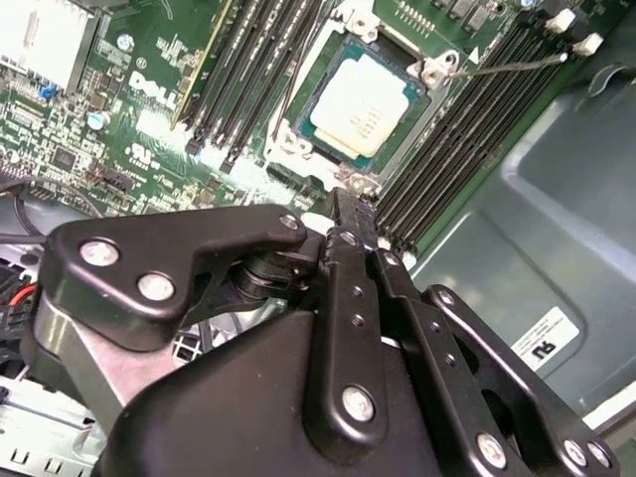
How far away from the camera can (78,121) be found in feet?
0.718

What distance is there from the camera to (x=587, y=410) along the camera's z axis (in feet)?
0.408

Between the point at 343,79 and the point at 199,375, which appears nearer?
the point at 199,375

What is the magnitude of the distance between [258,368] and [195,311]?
1.34 inches

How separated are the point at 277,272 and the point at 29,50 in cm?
18.9

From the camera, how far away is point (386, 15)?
7.79 inches

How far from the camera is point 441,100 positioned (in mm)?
218

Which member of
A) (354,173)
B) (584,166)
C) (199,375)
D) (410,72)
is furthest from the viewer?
(354,173)

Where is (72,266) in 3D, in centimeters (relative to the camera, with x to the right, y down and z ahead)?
(-3.9, 0.5, 6.2)

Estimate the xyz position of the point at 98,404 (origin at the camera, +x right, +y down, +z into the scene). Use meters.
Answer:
(-0.035, 0.027, 0.063)

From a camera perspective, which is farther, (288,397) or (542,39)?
(542,39)

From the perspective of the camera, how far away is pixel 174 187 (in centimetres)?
23.9

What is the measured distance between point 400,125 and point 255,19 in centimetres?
9.5

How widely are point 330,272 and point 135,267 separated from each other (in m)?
0.046

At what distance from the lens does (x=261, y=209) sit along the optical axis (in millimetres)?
111

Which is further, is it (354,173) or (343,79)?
(354,173)

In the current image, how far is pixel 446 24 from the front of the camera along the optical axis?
0.201 m

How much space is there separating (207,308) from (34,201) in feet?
0.743

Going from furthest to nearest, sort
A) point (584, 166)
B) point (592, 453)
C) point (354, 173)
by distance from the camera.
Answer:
point (354, 173) > point (584, 166) > point (592, 453)

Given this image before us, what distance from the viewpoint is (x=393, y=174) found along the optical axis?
238 mm

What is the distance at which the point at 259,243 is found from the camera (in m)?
0.099

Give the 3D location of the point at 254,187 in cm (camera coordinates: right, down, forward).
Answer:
(-3.8, -3.0, 24.0)

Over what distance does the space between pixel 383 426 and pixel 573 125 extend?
21.1cm
